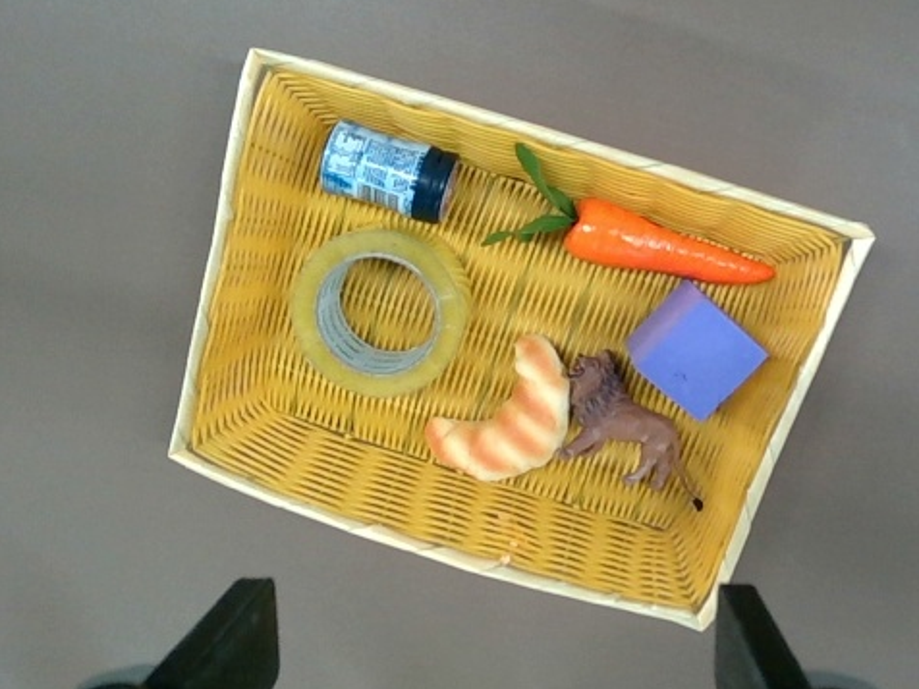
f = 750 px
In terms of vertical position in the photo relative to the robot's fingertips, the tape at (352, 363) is further up.
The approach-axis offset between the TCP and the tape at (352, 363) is 33.9 cm.
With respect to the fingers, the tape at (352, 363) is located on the left.
